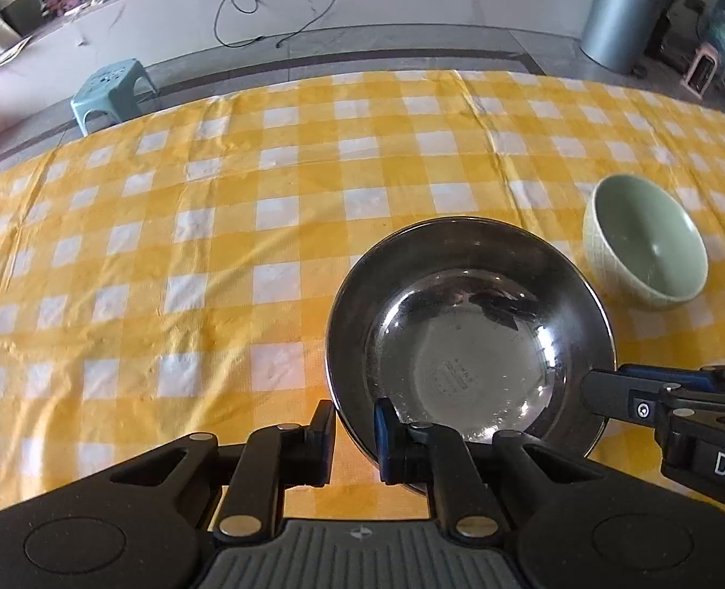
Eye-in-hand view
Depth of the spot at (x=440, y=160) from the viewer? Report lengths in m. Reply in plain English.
The spot at (x=440, y=160) sits 0.289 metres from the camera.
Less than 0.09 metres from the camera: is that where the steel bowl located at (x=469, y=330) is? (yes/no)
No.
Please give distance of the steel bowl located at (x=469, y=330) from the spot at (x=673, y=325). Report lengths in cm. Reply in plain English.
Straight-line distance, the steel bowl located at (x=469, y=330) to the spot at (x=673, y=325): 17.9 centimetres.
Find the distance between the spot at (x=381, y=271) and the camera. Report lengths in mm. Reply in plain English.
The spot at (x=381, y=271) has a depth from the camera of 172 millimetres.
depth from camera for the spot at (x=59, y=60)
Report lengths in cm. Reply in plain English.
From the viewpoint of this photo, the spot at (x=59, y=60) is 92.6 centimetres away.
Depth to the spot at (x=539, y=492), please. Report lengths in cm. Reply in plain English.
The spot at (x=539, y=492) is at a depth of 6.5 centimetres.
